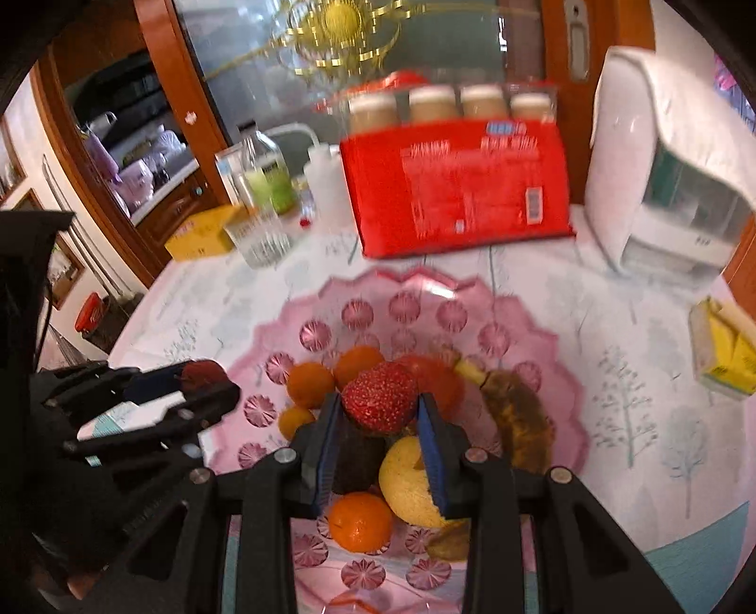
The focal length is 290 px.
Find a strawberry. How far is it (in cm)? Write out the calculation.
Location: (379, 399)
Edge pixels: (358, 424), (408, 371)
Size in pixels = √((408 - 358)² + (424 - 371)²) = 73 px
Real size ≈ 3.0 cm
Distance = focal length · real size / size in pixels = 290 · 3.0 / 73 = 11.9 cm
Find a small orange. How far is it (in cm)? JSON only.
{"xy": [360, 521], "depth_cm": 15.0}
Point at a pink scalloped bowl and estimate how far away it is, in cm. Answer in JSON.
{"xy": [421, 310], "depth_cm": 25.8}
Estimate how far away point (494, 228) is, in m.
0.313
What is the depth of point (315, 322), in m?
0.261
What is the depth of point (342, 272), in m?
0.370
